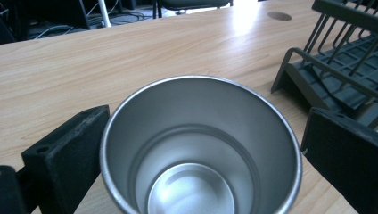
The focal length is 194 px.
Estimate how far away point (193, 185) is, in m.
0.12
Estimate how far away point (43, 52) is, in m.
0.27
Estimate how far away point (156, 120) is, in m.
0.11
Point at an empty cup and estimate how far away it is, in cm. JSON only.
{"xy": [200, 147], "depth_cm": 12.4}
